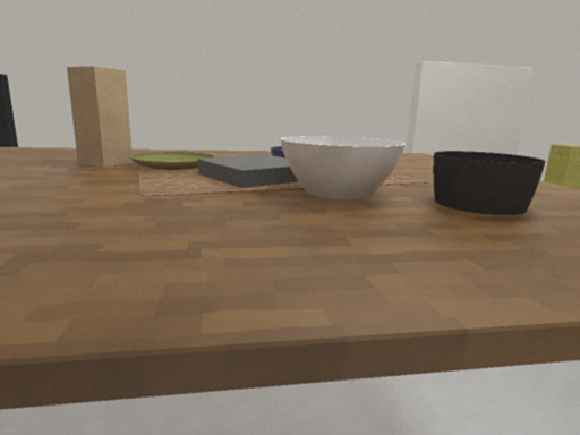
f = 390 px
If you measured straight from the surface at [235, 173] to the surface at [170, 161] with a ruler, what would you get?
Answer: 0.28 meters
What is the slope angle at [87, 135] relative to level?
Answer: 90 deg
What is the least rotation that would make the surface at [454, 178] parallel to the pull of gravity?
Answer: 7 deg
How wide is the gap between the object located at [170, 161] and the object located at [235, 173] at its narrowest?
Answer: 0.03 meters
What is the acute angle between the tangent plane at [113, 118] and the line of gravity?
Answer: 0 deg
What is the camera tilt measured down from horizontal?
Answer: 16 deg
